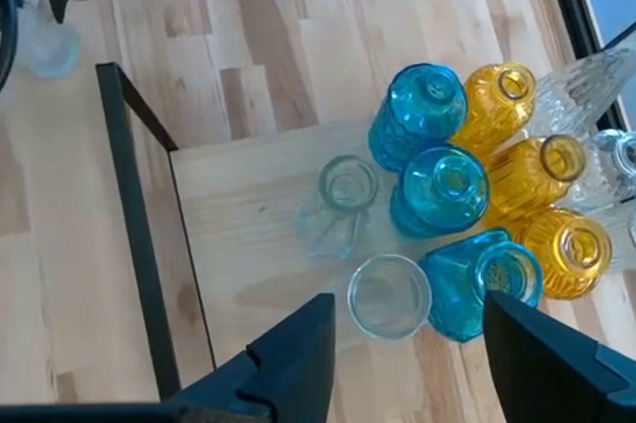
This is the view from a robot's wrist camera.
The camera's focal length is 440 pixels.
How far should I advance the hand so its fingertips are level with the amber vase near x=534, y=172?
222 mm
How should I move, left or right, to get my gripper in line with the amber-yellow vase near x=561, y=235?
right
Check the distance from my fingertips to the teal-blue vase near x=484, y=263.
174 mm
Where is the amber vase near x=534, y=172 left-right relative to the gripper fingers, and how far?
right: 109 mm
Along the gripper's axis, how far is the amber-yellow vase near x=561, y=235 ahead of the jaws?
204 mm
